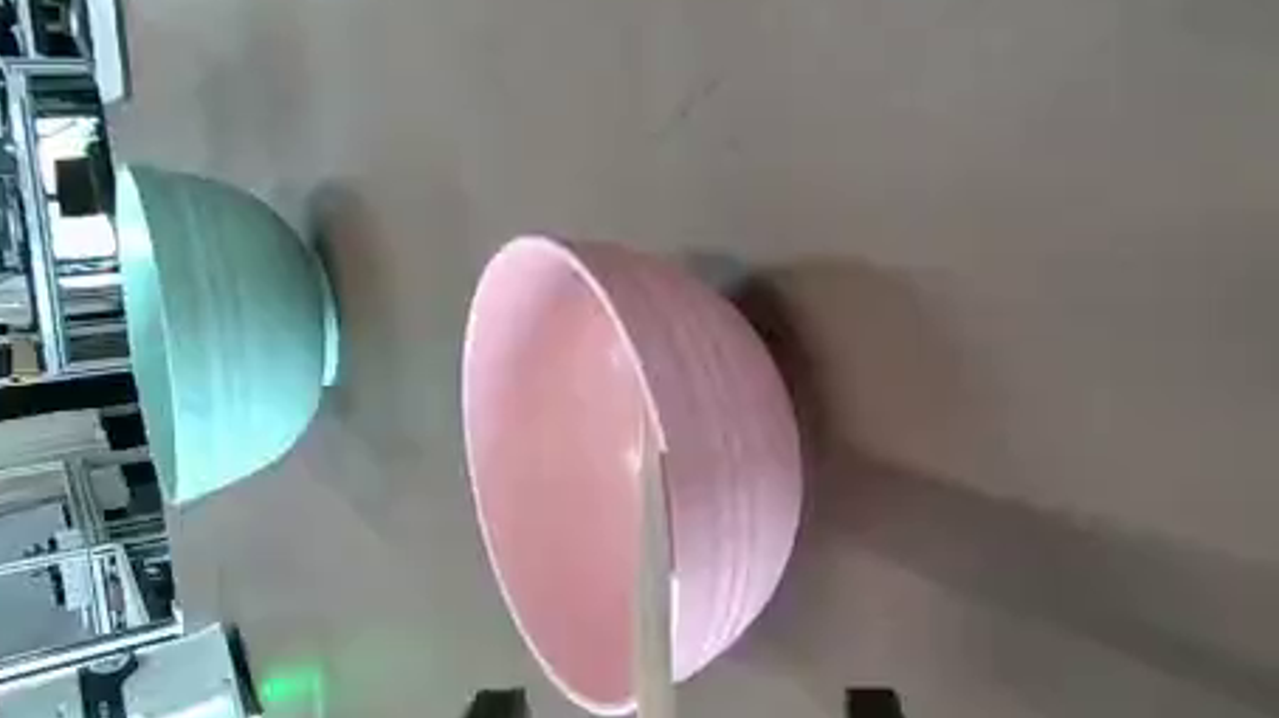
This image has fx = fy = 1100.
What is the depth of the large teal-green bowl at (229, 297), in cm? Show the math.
Real span ≈ 16.6 cm
Edges: (208, 178), (256, 470)
Span in pixels = √((256 − 208)² + (470 − 178)²) = 296 px
Depth = focal length × real span / span in pixels = 1100 × 16.6 / 296 = 61.7 cm
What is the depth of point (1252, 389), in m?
0.177
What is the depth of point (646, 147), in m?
0.325
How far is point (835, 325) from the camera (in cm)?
26.3
